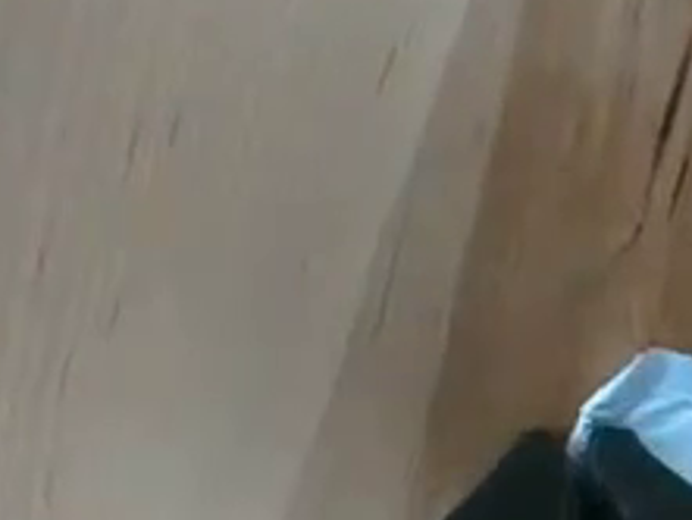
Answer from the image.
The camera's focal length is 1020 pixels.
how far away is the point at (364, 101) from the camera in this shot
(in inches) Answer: 3.8 in
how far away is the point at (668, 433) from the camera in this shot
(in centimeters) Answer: 10.1 cm
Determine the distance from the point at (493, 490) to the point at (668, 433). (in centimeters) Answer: 2.4 cm
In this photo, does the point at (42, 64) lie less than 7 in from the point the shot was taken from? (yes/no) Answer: Yes
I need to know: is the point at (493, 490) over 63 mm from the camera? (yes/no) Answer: Yes
